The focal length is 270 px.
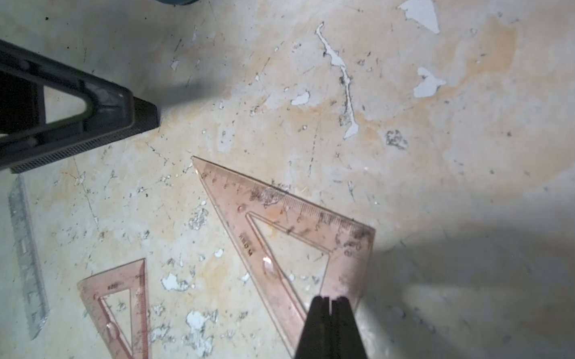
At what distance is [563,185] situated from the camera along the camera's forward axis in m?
0.073

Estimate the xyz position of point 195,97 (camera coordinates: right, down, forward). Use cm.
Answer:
(-5.6, -4.9, 17.8)

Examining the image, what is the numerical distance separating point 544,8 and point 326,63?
8.3 cm

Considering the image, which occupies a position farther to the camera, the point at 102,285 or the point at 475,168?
the point at 102,285

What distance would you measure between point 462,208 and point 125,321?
213 millimetres

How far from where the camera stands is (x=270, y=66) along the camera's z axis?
5.66 inches

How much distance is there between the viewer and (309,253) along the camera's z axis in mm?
124

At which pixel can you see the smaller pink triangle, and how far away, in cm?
[141, 320], 19.0 cm

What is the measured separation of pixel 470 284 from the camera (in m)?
0.087

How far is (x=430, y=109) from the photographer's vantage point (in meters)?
0.096

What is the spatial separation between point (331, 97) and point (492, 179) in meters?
0.072

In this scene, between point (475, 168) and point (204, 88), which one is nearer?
point (475, 168)

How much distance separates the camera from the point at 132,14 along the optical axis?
23.0 cm

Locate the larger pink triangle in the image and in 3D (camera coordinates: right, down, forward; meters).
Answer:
[284,206], at (0.000, 0.012, 0.133)

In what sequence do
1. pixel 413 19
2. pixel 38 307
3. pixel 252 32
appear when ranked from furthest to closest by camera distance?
pixel 38 307 → pixel 252 32 → pixel 413 19

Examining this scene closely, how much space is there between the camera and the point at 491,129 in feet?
0.278

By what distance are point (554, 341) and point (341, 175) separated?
85 mm

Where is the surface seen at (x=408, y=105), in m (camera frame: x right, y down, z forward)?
(0.049, -0.028, 0.101)

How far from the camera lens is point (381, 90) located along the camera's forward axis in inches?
4.26
